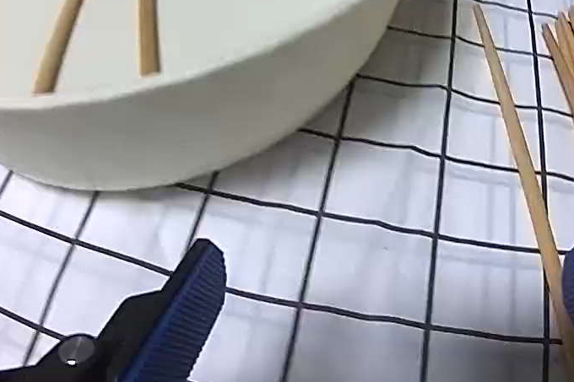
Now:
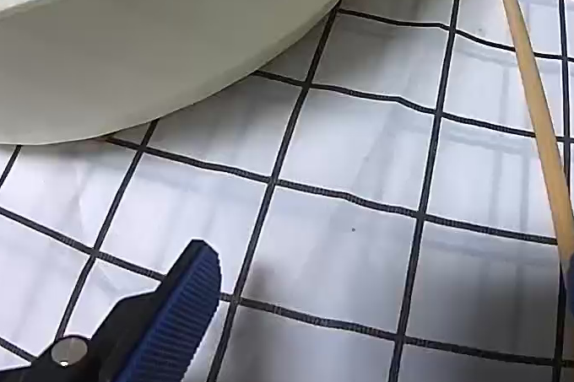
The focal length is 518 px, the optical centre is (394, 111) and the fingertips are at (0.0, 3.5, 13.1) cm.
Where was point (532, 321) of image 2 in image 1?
[524, 310]
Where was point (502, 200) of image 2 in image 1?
[496, 221]
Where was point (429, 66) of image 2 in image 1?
[433, 119]
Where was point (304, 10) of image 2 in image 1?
[340, 81]
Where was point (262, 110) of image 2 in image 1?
[305, 158]
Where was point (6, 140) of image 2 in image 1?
[84, 186]
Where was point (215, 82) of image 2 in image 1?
[268, 139]
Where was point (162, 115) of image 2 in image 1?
[224, 166]
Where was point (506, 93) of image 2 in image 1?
[494, 138]
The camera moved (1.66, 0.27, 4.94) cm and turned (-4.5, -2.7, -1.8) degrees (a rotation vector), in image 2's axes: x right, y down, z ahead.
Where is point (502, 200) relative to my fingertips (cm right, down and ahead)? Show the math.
Same point in image 1: (496, 221)
Lens distortion: too large to triangulate
Depth by eye ≈ 16.3 cm
Right of the camera = (x − centre x) × depth ÷ focal length = (502 − 394) × 16.3 ÷ 518 = 3.4 cm
Down from the camera = (y − centre y) × depth ÷ focal length = (200 − 111) × 16.3 ÷ 518 = 2.8 cm
From the fingertips = (right, down, depth) − fingertips = (3.4, 2.8, 16.3) − (0.0, 3.5, 13.1) = (3.4, -0.7, 3.2) cm
Between the fingers? no
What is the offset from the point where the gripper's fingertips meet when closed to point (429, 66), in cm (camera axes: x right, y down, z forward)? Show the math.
Same point in image 1: (433, 119)
Lens distortion: small
Without the rotation = (433, 119) rotated by (4.5, 2.7, 1.8) degrees = (458, 80)
Disparity in x = 458 − 429 = 29 px
Pixels from centre = 458 − 394 = 64 px
Depth = (focal length × move right − pixels from centre × move ahead) ÷ disparity = (518 × 1.66 − 64 × 4.94) ÷ 29 = (859.88 − 316.16) ÷ 29 = 543.72 ÷ 29 = 18.7 cm
Right of the camera = (x − centre x) × depth ÷ focal length = (429 − 394) × 18.7 ÷ 518 = 1.3 cm
Down from the camera = (y − centre y) × depth ÷ focal length = (66 − 111) × 18.7 ÷ 518 = -1.6 cm
From the fingertips = (right, down, depth) − fingertips = (1.3, -1.6, 18.7) − (0.0, 3.5, 13.1) = (1.3, -5.1, 5.6) cm
Between the fingers? no
